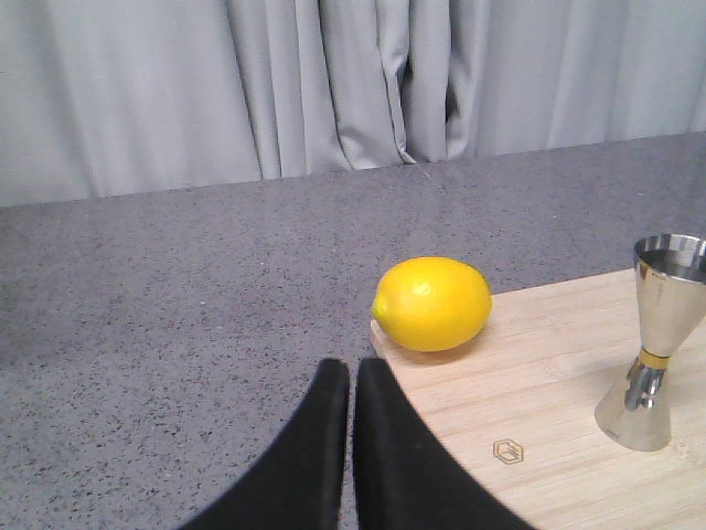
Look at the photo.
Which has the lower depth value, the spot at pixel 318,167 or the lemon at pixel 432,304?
lemon at pixel 432,304
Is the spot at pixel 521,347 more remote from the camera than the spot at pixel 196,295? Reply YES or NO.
NO
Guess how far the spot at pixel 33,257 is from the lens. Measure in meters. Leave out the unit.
0.537
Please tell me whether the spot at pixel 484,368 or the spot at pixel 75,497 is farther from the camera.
spot at pixel 484,368
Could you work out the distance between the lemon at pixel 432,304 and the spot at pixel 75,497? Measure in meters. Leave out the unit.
0.234
